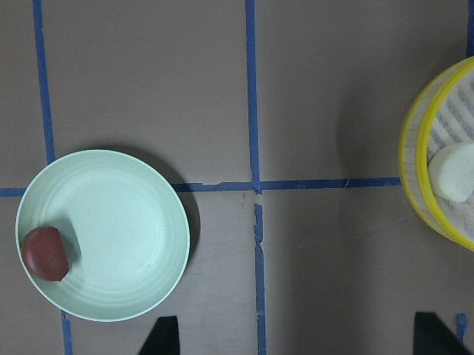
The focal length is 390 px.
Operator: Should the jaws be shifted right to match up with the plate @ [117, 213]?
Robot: Nope
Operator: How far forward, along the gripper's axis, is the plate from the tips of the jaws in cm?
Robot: Approximately 30.6 cm
